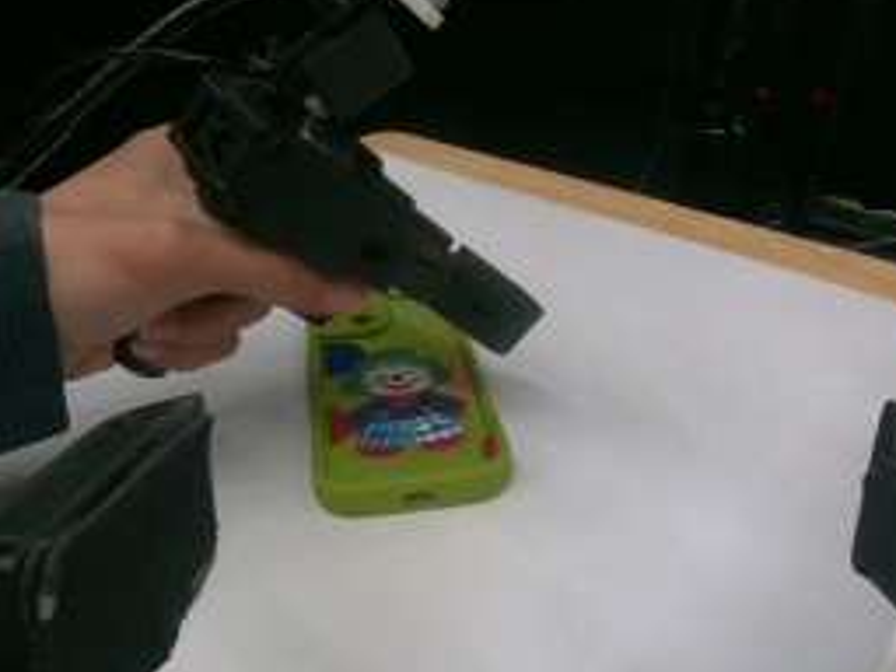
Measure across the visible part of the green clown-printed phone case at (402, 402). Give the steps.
Physical size ≈ 7.6 cm
Opposite edges: (308, 414), (489, 392)
Size in the image = √((489 - 308)² + (414 - 392)²) = 182 px
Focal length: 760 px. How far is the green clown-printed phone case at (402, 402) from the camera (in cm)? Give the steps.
Depth = focal length × physical size / size in the image = 760 × 7.6 / 182 = 31.7 cm
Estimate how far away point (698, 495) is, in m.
0.29
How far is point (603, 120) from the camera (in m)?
1.57
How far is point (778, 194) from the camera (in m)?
2.00
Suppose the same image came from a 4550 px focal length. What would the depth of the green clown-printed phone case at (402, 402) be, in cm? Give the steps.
Depth = focal length × physical size / size in the image = 4550 × 7.6 / 182 = 190.0 cm
